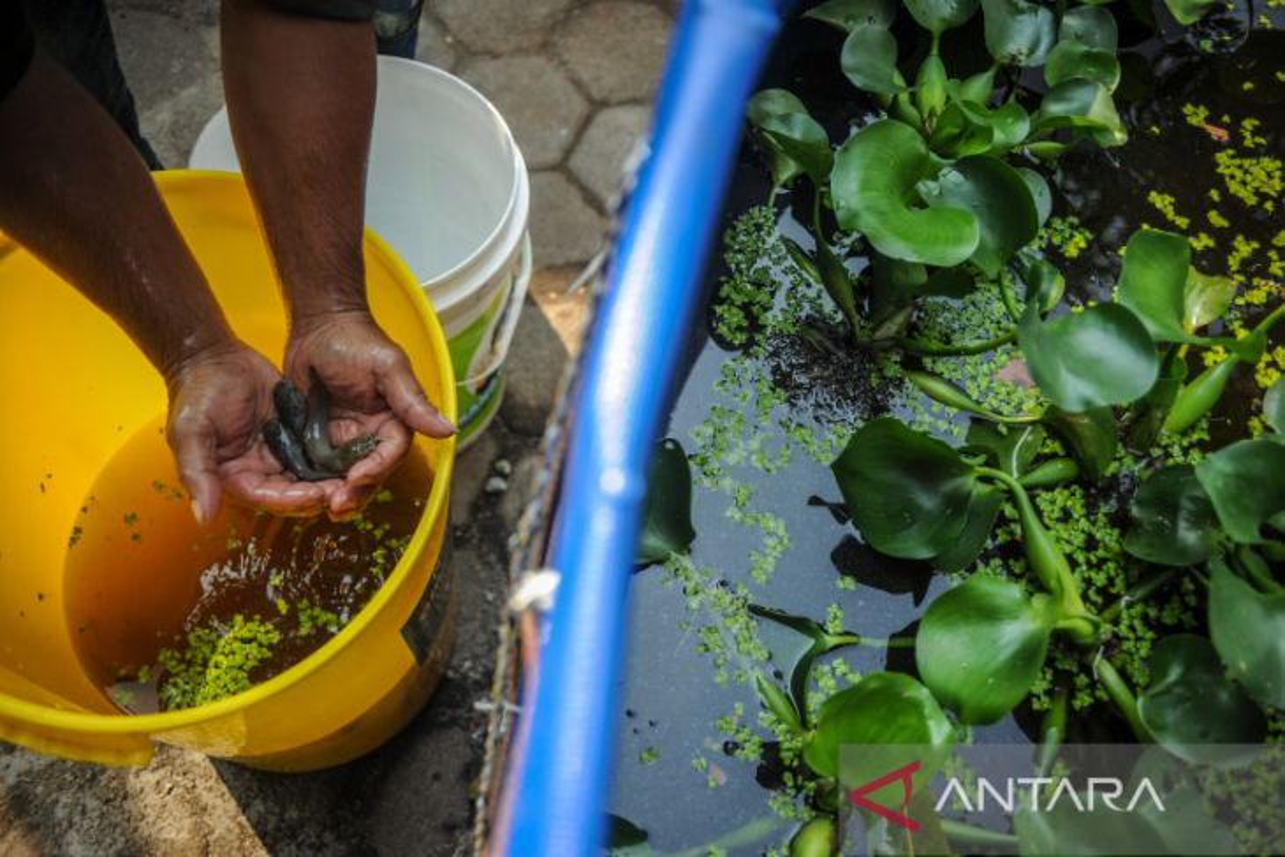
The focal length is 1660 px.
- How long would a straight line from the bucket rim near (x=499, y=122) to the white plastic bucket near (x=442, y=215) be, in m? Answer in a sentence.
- The distance is about 0.16m.
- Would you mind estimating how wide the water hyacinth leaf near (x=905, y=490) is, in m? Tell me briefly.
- Around 0.09m, I'd say.
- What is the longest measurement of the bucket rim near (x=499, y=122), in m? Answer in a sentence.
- It's 0.27m long.
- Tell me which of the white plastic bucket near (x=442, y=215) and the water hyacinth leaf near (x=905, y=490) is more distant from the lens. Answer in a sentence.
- The farther one is the white plastic bucket.
